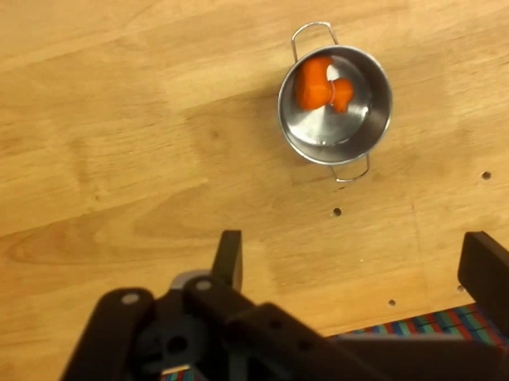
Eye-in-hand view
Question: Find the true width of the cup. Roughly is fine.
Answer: 104 millimetres

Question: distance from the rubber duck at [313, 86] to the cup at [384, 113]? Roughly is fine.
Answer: 71 millimetres

